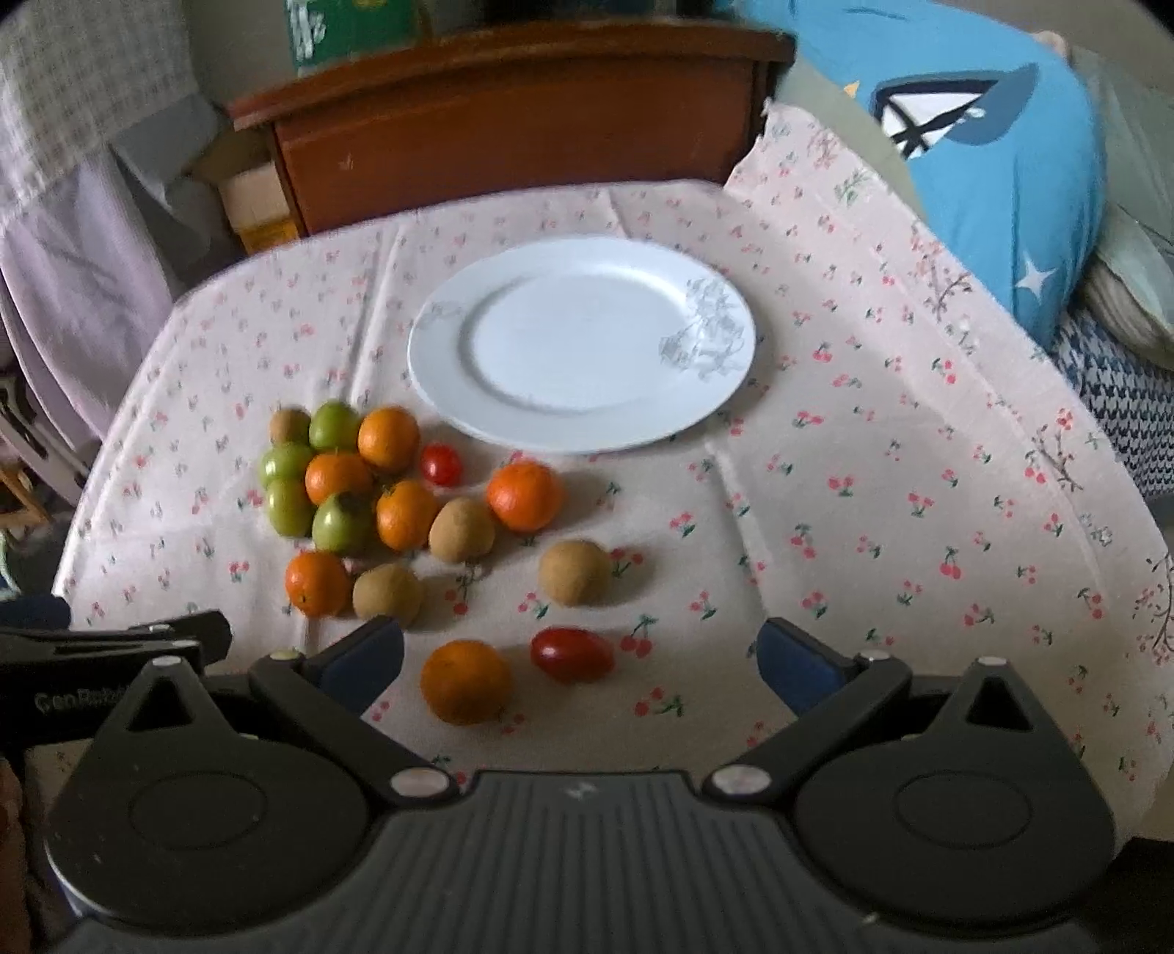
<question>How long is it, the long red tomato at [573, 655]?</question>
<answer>~3.0 centimetres.</answer>
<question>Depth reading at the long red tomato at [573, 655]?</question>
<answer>~19.0 centimetres.</answer>
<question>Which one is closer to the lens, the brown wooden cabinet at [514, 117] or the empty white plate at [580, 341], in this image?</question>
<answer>The empty white plate.</answer>
